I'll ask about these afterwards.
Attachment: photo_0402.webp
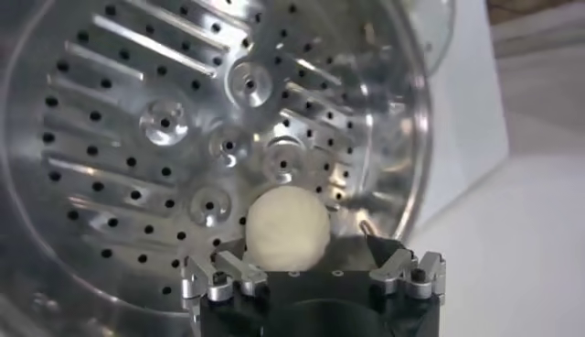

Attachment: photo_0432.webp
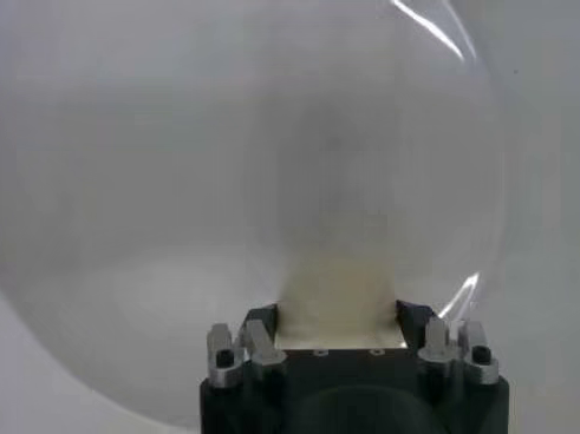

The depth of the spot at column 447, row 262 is 27.0 cm.
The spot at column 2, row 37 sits 20.9 cm from the camera.
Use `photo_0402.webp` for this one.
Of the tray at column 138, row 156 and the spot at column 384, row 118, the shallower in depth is the tray at column 138, row 156.
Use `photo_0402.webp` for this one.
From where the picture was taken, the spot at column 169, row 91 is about 21.9 cm away.
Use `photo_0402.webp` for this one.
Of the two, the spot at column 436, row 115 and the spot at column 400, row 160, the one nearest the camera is the spot at column 400, row 160.
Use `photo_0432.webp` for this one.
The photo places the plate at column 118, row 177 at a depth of 23.1 cm.
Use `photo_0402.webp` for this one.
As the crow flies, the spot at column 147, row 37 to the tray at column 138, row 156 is 8.3 cm.
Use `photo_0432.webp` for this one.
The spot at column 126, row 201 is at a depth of 23.3 cm.
